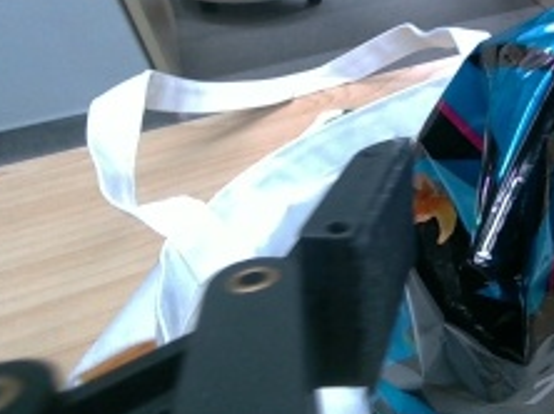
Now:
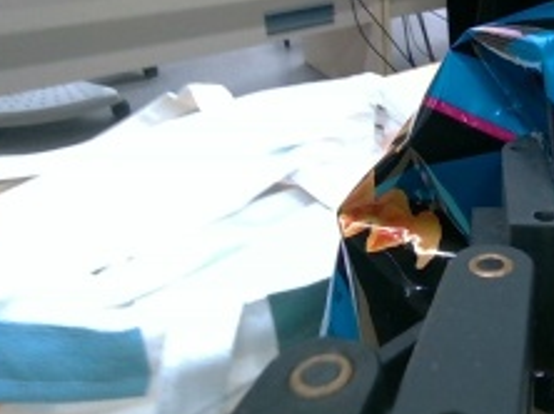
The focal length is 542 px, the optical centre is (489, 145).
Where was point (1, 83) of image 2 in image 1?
out of view
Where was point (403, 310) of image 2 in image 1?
moved
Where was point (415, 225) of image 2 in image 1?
moved
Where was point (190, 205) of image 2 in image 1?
hidden
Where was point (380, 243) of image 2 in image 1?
moved
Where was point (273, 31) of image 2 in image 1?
out of view
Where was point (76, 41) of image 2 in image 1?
out of view
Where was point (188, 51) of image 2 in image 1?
out of view
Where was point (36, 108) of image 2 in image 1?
out of view
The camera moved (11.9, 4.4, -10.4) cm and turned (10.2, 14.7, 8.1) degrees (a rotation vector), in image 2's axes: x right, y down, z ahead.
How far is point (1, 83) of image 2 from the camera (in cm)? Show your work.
Match in image 1: out of view, so can't triangulate
Estimated depth ≈ 115.1 cm
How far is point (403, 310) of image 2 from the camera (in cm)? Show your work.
Match in image 1: it moved, so can't triangulate
Estimated depth ≈ 12.0 cm
